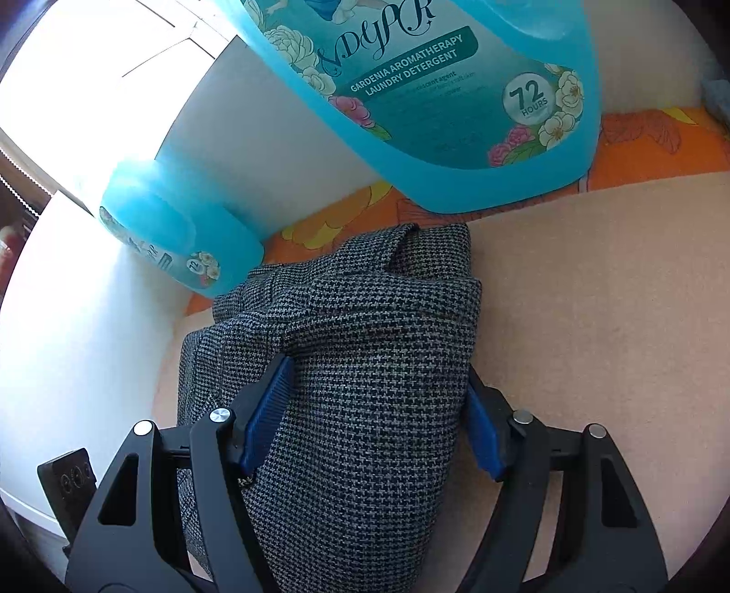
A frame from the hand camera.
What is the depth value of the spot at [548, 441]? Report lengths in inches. ~2.3in
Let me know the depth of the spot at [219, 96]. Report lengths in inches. ~5.8in
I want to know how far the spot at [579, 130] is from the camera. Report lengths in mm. ~95mm
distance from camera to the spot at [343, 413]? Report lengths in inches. ~3.9in
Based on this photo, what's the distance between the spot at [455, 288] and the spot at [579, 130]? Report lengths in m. ~0.111m
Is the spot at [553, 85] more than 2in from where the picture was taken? yep
